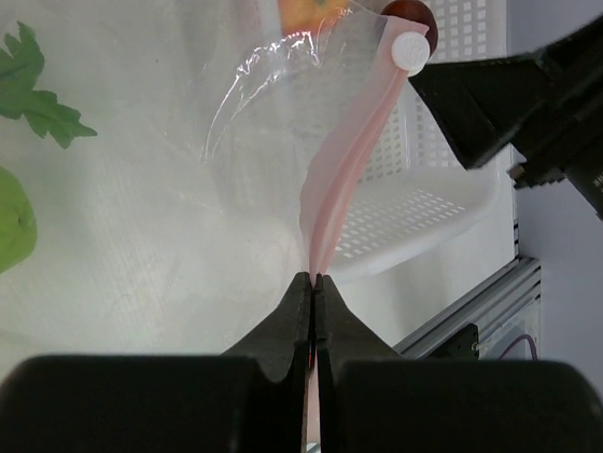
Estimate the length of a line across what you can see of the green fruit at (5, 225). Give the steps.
Physical size ≈ 6.7 cm
Endpoints: (5, 169), (5, 270)
Size in pixels = 270 − 169 = 101 px
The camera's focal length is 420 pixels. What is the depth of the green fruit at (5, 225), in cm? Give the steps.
Distance from the camera = focal length × physical size / size in pixels = 420 × 6.7 / 101 = 27.9 cm
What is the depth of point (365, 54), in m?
0.43
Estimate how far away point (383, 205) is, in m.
0.43
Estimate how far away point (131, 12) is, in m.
0.30
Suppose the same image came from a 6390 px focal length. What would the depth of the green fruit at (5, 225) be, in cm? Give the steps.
Distance from the camera = focal length × physical size / size in pixels = 6390 × 6.7 / 101 = 423.9 cm
